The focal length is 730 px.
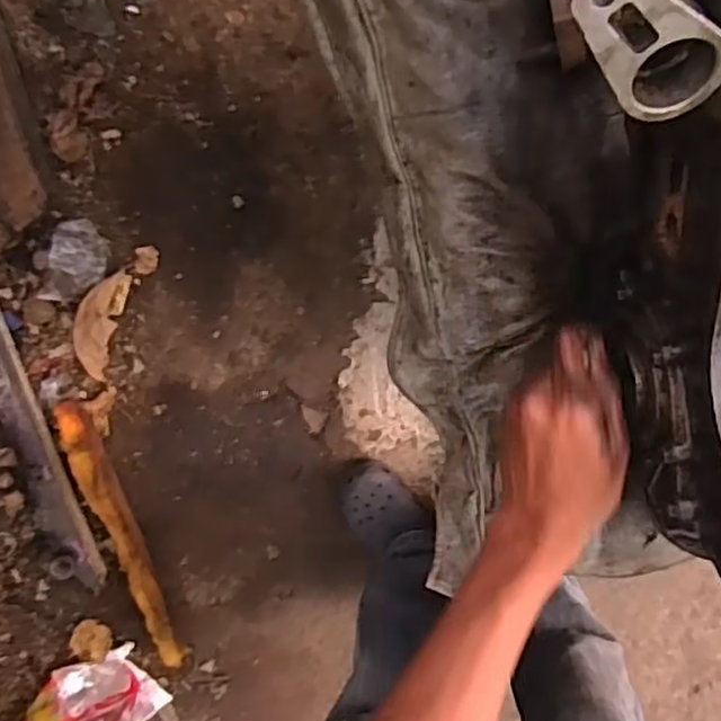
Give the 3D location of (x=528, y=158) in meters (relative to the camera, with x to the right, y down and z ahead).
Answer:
(0.114, -0.136, 0.483)

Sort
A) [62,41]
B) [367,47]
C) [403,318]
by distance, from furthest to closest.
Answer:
[62,41], [403,318], [367,47]

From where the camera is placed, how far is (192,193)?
101.3 cm

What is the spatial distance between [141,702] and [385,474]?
0.505 metres

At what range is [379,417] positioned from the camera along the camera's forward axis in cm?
110.0

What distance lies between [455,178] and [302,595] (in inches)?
33.62

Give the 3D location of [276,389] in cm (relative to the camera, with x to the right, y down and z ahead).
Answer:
(-12.1, 4.1, 108.2)

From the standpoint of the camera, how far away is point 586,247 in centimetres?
50.8

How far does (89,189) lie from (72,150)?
5.4 cm

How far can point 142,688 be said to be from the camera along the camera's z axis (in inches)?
44.21

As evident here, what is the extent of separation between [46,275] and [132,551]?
1.296 feet

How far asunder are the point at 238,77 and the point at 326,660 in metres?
0.893

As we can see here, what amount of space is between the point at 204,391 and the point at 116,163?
0.335m

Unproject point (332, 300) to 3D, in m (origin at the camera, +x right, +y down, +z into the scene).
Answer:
(-0.038, -0.089, 1.059)

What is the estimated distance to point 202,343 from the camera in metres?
1.057

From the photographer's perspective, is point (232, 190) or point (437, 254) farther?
point (232, 190)

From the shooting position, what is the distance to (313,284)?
1.050 meters

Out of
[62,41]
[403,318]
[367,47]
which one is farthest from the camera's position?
[62,41]

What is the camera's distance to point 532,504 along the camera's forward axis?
0.425 m

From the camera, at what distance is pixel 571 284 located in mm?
513

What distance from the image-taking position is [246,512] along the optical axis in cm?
112.0

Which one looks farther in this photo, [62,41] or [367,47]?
[62,41]
